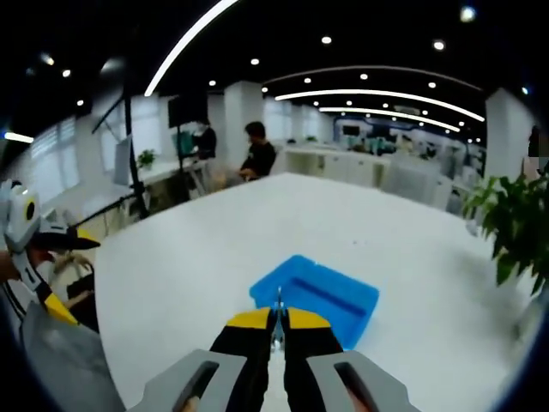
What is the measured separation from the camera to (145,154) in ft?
7.275

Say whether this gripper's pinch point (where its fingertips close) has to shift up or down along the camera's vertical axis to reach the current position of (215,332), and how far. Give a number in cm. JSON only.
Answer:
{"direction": "down", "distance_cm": 11.8}

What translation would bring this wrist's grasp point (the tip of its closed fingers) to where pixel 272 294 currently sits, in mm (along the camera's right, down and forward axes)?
(-12, 72, 173)

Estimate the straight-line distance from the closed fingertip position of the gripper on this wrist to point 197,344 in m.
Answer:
0.199

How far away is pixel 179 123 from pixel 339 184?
63.46 inches

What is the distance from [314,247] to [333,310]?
0.191 metres

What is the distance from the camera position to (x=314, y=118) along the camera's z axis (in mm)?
5022

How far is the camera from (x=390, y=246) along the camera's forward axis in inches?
16.72

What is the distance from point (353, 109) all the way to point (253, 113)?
3.121 metres

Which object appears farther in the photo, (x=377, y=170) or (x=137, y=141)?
(x=137, y=141)

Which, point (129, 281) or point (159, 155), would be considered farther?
point (159, 155)

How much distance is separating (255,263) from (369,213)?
46.5 centimetres

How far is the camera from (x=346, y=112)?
181.86 inches

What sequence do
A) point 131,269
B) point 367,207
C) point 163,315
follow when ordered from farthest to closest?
point 367,207 → point 131,269 → point 163,315

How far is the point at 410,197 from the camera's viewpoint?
3.458 ft

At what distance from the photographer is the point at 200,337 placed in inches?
8.73

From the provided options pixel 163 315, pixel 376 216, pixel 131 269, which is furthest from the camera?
pixel 376 216

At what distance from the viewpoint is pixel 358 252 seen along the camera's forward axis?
1.353 ft

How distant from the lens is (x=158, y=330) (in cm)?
21.6

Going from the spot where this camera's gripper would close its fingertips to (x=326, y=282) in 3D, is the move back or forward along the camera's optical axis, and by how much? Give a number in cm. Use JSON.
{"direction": "forward", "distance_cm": 17.2}

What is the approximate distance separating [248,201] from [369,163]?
202.1cm

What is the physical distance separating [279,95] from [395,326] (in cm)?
544.4

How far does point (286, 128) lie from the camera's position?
504.1cm

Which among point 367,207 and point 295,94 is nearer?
point 367,207

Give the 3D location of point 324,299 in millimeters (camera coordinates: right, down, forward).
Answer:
(85, 144, 293)

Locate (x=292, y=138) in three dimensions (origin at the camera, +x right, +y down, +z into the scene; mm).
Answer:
(467, -2471, 5237)

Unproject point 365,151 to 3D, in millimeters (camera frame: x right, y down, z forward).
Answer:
(2399, -1810, 4260)
